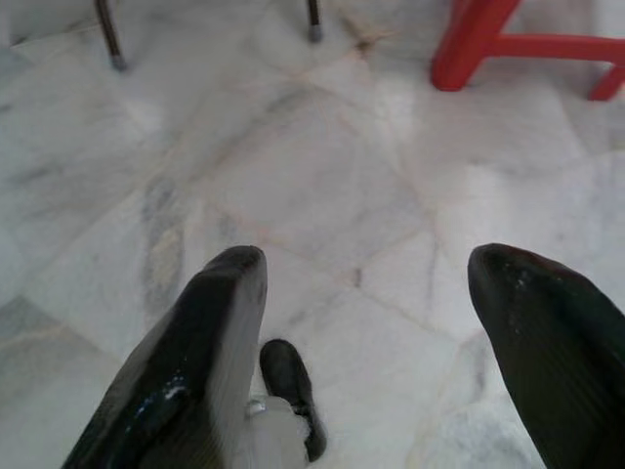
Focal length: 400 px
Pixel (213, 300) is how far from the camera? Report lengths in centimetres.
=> About 6.7 cm.
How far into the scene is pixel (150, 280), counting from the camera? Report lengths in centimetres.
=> About 73.9 cm.
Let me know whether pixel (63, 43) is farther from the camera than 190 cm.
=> No.
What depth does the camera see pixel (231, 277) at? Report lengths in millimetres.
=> About 73 mm.
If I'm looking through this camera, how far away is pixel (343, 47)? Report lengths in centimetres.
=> About 84.7 cm.
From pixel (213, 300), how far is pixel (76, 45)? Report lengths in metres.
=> About 1.018 m.
